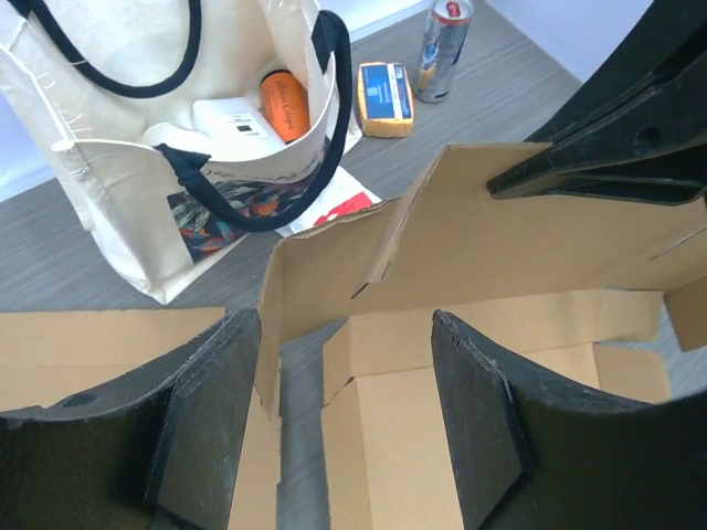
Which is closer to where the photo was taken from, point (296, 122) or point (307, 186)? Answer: Point (307, 186) is the nearer one.
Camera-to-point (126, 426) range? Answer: It's about 6.2 cm away.
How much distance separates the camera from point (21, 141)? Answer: It's about 52.8 cm away.
